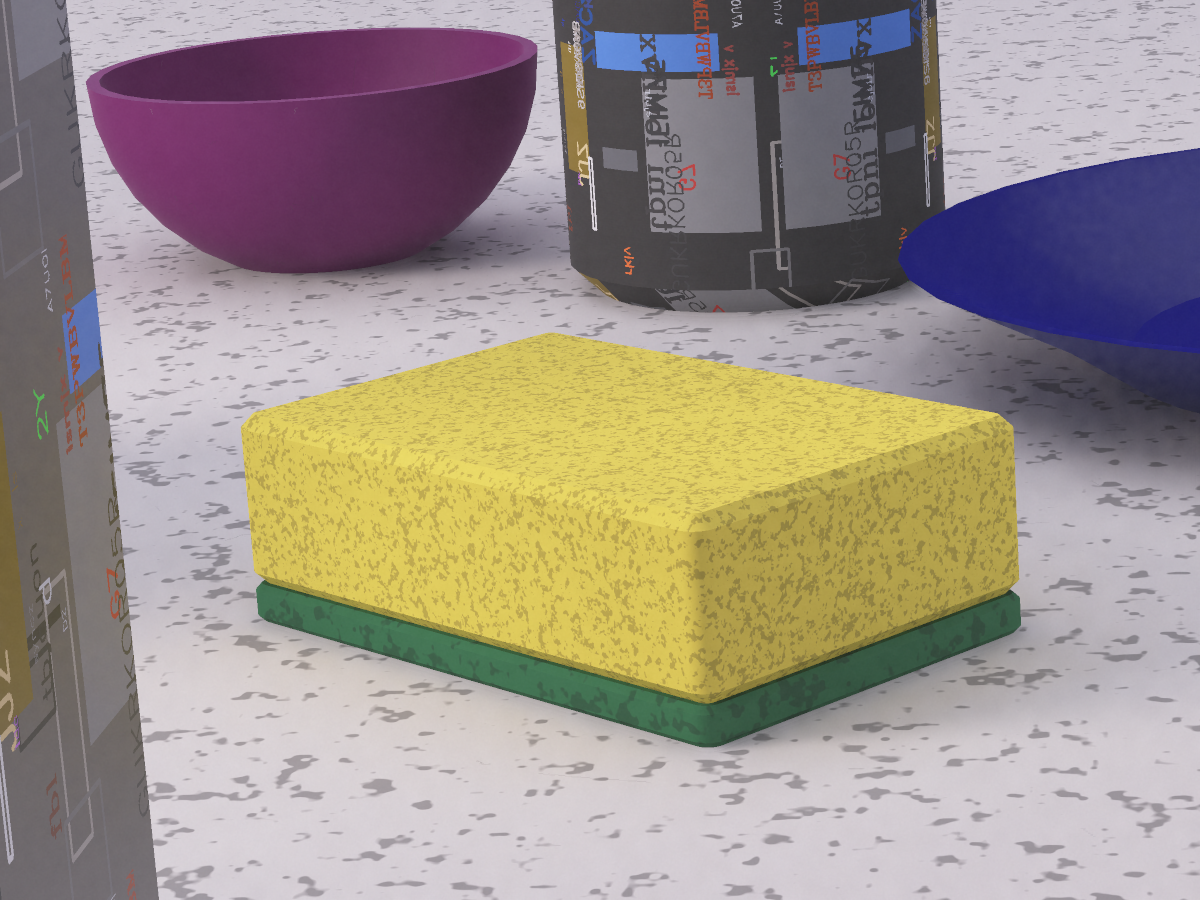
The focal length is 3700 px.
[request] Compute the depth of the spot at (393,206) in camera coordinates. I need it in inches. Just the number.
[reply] 31.6
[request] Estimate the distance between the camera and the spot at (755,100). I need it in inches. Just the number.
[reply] 29.2
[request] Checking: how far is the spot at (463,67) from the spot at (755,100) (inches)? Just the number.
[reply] 5.7
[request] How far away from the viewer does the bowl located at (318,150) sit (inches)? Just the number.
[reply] 31.1
